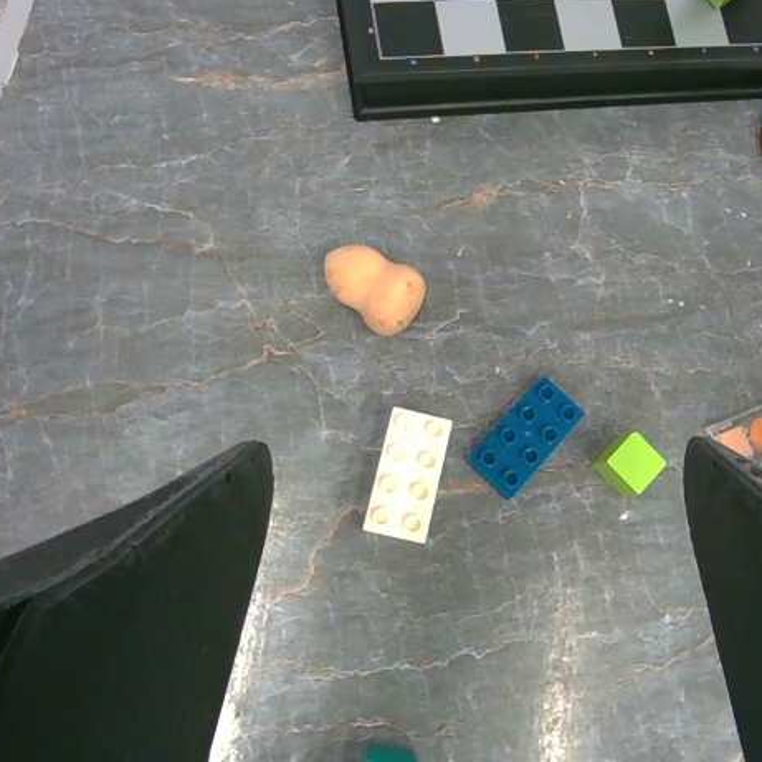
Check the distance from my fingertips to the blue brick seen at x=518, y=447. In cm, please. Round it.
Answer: My estimate: 24 cm.
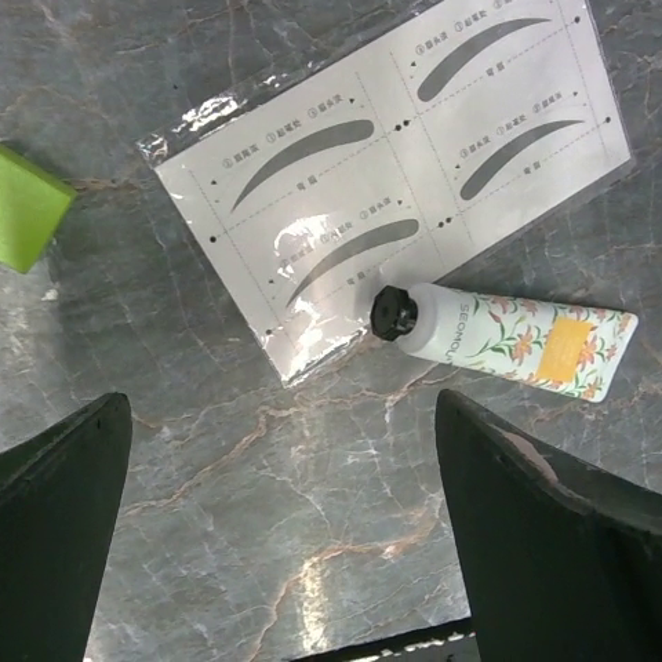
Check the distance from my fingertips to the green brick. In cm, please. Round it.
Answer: My estimate: 9 cm.
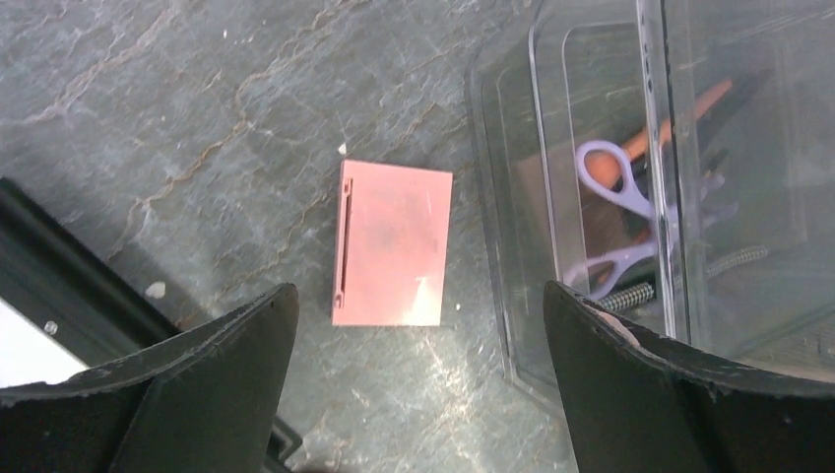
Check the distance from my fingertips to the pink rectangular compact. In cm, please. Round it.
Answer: My estimate: 5 cm.
